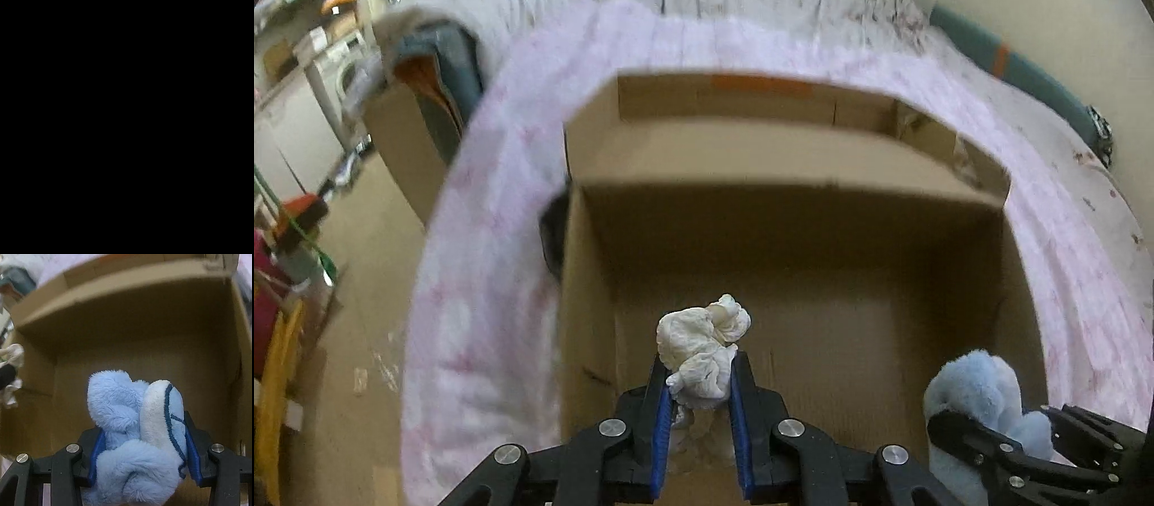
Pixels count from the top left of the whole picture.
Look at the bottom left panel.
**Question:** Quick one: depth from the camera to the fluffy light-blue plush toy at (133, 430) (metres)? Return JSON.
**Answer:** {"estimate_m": 0.091}

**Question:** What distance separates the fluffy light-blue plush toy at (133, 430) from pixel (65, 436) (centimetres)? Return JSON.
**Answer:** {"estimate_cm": 20.2}

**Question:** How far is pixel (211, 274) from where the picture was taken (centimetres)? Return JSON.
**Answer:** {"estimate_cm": 11.8}

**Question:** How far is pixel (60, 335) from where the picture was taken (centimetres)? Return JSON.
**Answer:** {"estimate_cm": 23.8}

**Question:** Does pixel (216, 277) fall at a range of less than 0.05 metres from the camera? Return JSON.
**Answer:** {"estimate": false}

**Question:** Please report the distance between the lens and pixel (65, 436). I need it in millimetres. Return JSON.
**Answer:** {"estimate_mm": 255}

